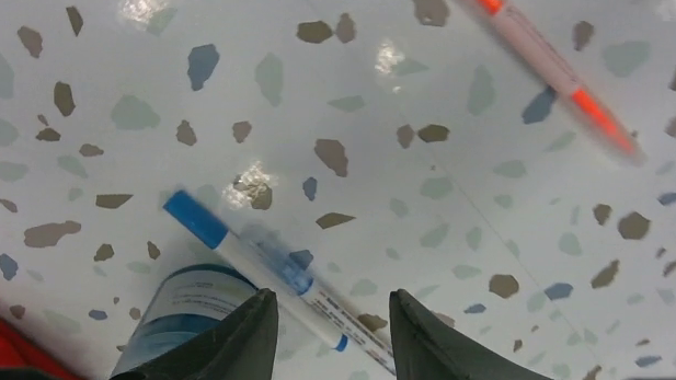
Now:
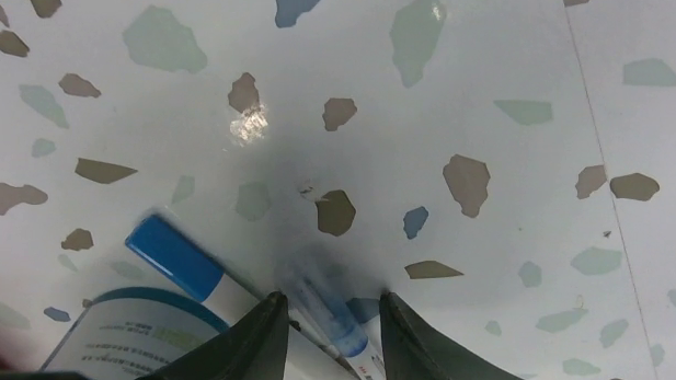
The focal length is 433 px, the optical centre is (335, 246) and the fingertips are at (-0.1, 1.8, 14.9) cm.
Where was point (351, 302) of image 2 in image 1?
[291, 255]
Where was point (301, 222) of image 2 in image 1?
[241, 206]
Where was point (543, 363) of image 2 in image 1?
[440, 274]
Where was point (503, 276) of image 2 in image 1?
[381, 213]
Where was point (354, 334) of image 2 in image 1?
[300, 275]
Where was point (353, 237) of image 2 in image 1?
[276, 208]
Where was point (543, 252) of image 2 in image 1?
[399, 189]
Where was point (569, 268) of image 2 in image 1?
[421, 197]
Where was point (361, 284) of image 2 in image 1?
[293, 240]
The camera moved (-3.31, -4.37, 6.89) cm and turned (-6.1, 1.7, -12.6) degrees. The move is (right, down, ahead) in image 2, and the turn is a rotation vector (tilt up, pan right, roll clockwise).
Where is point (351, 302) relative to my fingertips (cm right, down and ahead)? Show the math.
In image 1: (291, 255)
Lens distortion: small
With the camera's turn undone = (291, 255) rotated by (6.1, -1.7, 12.6) degrees = (282, 198)
Parallax in y = 198 - 302 = -104 px
Pixels from centre = 198 - 246 = -48 px
Depth = (focal length * move down - pixels from centre * move ahead) / parallax = (433 * (-4.37) - (-48) * 6.89) / (-104) = (-1892.21 - (-330.72)) / (-104) = -1561.49 / (-104) = 15.0 cm
Right of the camera = (x - centre x) * depth / focal length = (351 - 335) * 15.0 / 433 = 0.6 cm
Down from the camera = (y - centre y) * depth / focal length = (302 - 246) * 15.0 / 433 = 1.9 cm
Offset = (right, down, depth) - fingertips = (0.6, 1.9, 15.0) - (-0.1, 1.8, 14.9) = (0.7, 0.1, 0.1) cm
Would the fingertips close on that exact spot? yes
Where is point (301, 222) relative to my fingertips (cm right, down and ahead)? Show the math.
In image 1: (241, 206)
Lens distortion: small
With the camera's turn undone = (241, 206) rotated by (6.1, -1.7, 12.6) degrees = (242, 137)
Parallax in y = 137 - 222 = -85 px
Pixels from centre = 137 - 246 = -109 px
Depth = (focal length * move down - pixels from centre * move ahead) / parallax = (433 * (-4.37) - (-109) * 6.89) / (-85) = (-1892.21 - (-751.01)) / (-85) = -1141.2 / (-85) = 13.4 cm
Right of the camera = (x - centre x) * depth / focal length = (301 - 335) * 13.4 / 433 = -1.1 cm
Down from the camera = (y - centre y) * depth / focal length = (222 - 246) * 13.4 / 433 = -0.7 cm
Offset = (right, down, depth) - fingertips = (-1.1, -0.7, 13.4) - (-0.1, 1.8, 14.9) = (-1.0, -2.5, -1.5) cm
Would the fingertips close on that exact spot? no
